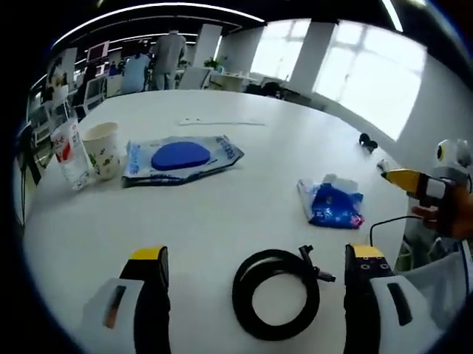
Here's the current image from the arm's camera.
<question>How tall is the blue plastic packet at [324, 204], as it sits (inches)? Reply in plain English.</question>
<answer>It's 1.7 inches tall.</answer>
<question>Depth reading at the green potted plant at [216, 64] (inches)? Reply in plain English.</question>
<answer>104.4 inches, roughly.</answer>
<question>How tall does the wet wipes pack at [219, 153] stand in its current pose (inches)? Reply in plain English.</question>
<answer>It stands 0.9 inches high.</answer>
